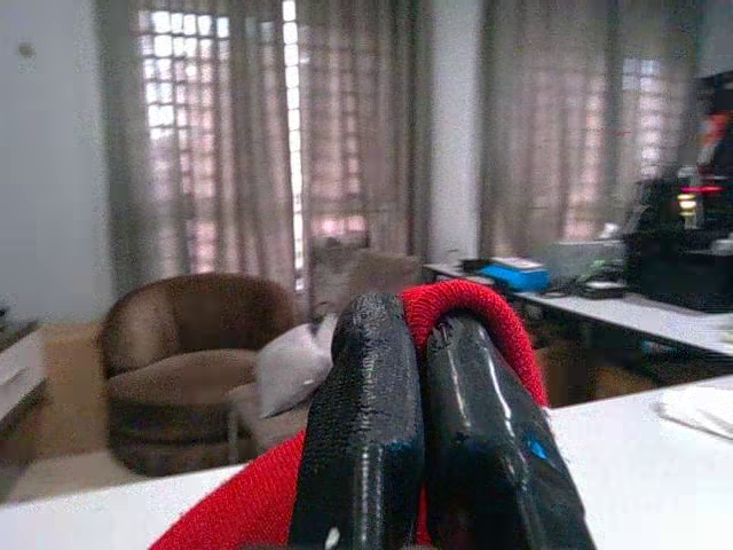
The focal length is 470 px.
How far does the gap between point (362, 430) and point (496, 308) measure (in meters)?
0.038

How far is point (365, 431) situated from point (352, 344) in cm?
1.8

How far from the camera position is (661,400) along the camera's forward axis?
2.517 ft

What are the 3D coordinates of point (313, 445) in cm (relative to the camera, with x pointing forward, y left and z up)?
(6.2, 0.7, -2.2)

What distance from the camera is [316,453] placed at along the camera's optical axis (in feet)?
0.199

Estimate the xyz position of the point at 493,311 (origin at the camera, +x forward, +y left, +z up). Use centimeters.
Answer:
(8.4, -2.3, -0.6)

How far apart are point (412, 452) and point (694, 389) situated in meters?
0.920

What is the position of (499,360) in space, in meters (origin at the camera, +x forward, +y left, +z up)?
(0.072, -0.020, -0.013)

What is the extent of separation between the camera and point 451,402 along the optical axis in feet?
0.209

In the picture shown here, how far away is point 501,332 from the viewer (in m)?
0.083

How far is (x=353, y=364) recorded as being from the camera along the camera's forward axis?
69 millimetres

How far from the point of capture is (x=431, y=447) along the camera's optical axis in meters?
0.063

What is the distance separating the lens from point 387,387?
0.209 feet

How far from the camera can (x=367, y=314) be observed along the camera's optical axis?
80 millimetres

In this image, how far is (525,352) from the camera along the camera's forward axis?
0.083m

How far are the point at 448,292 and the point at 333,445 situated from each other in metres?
0.037
